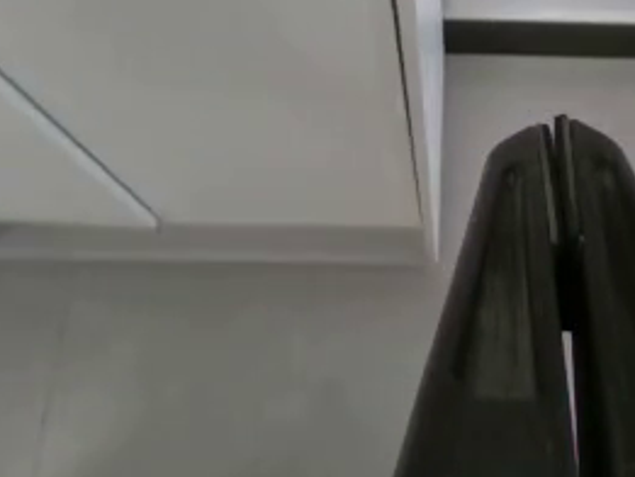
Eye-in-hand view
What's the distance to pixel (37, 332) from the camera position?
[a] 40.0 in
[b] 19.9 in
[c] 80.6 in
[a] 40.0 in
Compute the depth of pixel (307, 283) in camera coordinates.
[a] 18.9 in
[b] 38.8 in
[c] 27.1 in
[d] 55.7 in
[b] 38.8 in
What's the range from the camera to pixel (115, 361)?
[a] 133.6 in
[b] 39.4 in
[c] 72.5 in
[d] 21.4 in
[b] 39.4 in
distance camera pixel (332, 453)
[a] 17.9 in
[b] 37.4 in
[b] 37.4 in
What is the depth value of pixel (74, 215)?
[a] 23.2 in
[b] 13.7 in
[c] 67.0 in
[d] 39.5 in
[d] 39.5 in
